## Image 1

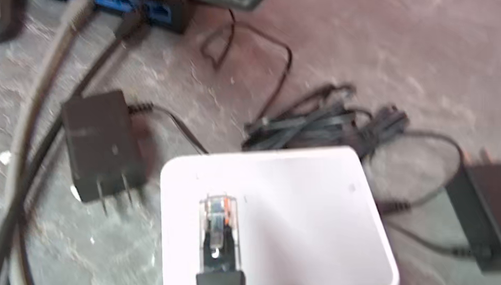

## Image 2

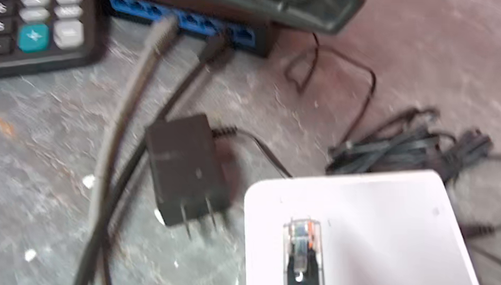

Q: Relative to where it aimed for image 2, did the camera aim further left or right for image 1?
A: right
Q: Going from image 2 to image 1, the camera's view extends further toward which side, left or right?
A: right
